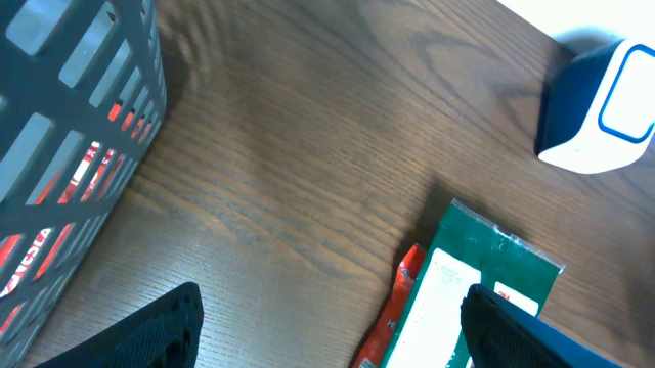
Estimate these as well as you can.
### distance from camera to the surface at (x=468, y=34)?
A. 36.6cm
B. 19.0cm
A.

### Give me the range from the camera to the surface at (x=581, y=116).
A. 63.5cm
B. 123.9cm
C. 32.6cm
C.

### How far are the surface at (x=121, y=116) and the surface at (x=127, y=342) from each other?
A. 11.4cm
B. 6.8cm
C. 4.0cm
A.

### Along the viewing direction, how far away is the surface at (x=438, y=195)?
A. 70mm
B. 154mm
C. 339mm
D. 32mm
C.

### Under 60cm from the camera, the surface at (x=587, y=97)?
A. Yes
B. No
A.

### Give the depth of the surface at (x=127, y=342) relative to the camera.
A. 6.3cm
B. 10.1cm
A.

